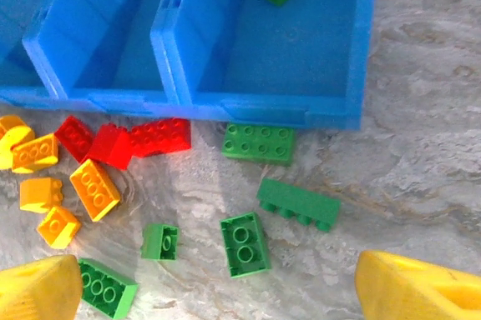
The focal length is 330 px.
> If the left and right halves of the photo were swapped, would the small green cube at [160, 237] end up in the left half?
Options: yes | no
no
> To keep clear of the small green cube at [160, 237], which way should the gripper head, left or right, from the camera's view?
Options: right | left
right
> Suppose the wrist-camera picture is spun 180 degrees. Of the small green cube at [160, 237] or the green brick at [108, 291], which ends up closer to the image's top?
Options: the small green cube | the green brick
the green brick
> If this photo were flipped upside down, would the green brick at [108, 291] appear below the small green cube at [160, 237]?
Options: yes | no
no
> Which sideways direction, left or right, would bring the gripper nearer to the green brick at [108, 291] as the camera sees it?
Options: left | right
left
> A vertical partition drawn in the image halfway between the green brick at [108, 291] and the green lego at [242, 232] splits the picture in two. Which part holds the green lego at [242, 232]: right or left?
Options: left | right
right
